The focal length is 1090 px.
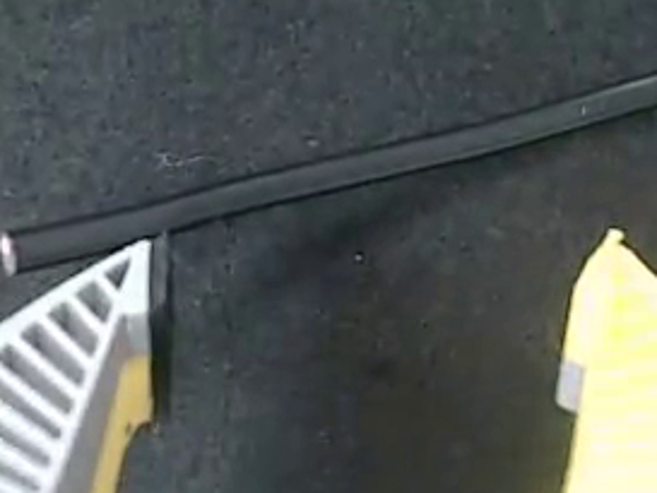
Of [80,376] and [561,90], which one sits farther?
[561,90]

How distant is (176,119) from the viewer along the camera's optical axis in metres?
0.166

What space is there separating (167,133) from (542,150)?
0.188ft

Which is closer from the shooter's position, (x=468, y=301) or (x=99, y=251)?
(x=99, y=251)

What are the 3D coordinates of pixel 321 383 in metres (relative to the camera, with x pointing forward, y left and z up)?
(0.164, 0.001, -0.020)

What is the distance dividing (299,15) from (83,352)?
0.254 ft

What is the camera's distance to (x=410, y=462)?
0.540ft

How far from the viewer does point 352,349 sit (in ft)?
0.542

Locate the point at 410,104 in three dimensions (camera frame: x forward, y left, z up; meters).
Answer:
(0.169, -0.013, 0.022)

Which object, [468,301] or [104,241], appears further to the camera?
[468,301]

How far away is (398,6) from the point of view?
0.170 m

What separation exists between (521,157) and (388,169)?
2.1 cm

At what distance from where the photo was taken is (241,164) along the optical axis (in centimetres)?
16.6

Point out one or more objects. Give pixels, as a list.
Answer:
- black cable (436, 159)

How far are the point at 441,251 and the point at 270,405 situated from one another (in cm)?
3.4

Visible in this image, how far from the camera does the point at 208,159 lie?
16.5 centimetres

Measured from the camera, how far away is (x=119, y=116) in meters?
0.165

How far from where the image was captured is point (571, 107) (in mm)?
170
